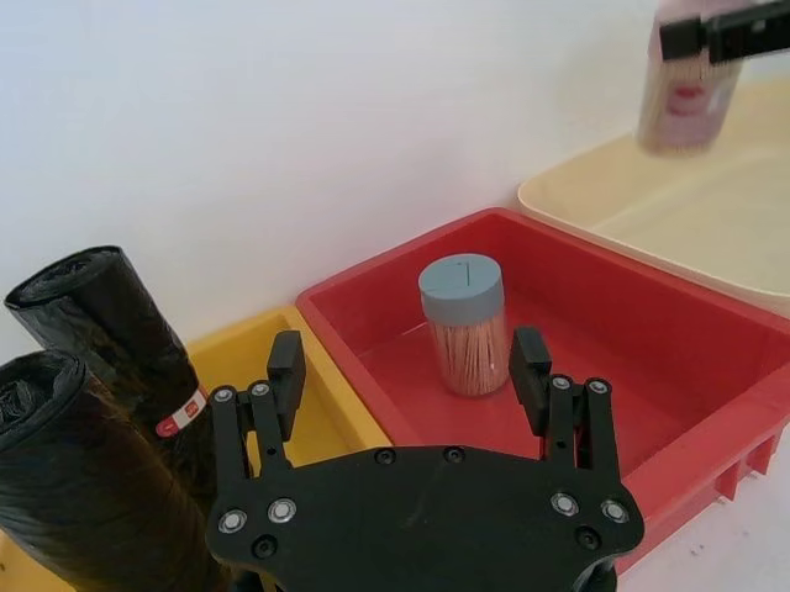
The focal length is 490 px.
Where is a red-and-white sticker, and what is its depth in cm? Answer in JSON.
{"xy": [183, 416], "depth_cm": 25.5}
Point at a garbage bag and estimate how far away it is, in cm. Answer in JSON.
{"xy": [74, 495], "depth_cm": 14.0}
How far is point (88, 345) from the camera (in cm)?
21.0
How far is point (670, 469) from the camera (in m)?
0.182
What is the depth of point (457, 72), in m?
0.356
